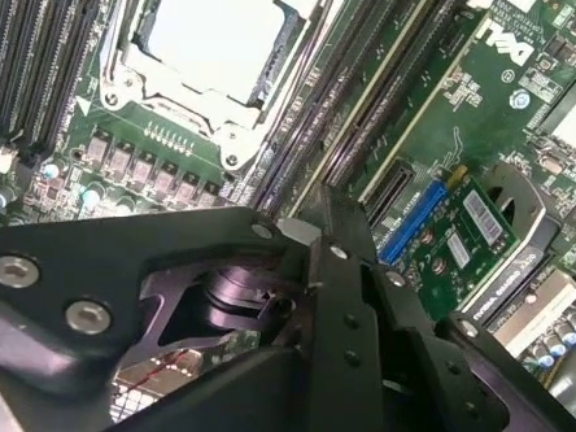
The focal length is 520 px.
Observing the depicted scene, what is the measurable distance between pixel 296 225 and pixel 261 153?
0.283 ft

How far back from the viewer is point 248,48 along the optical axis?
0.202 meters

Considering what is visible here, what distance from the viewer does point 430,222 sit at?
223 mm

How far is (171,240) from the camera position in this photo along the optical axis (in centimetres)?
9.9

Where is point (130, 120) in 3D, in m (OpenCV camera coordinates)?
(-0.067, -0.041, 0.223)

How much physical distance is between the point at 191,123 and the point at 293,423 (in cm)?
16.7

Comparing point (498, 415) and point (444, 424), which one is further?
point (498, 415)

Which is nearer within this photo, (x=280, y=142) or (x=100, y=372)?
(x=100, y=372)

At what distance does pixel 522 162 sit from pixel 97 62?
18.5 cm

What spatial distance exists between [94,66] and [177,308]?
14.4 centimetres

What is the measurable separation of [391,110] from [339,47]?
0.033m

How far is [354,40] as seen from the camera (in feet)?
0.666

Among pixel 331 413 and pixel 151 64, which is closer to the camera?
pixel 331 413

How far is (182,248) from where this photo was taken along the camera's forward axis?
98 mm

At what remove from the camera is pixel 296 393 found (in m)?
0.078

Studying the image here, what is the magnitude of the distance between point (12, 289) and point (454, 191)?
0.594 feet

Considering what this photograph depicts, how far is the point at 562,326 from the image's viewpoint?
0.261 m

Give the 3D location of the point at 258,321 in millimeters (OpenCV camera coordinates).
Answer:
(-6, 24, 115)

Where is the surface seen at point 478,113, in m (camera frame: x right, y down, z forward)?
(0.080, -0.043, 0.216)

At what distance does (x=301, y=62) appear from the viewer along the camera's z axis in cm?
20.7

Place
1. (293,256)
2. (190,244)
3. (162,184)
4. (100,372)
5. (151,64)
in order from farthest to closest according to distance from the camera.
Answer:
(162,184), (151,64), (293,256), (190,244), (100,372)

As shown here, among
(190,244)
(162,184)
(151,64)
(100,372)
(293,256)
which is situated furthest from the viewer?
(162,184)

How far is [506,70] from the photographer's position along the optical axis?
8.18 inches
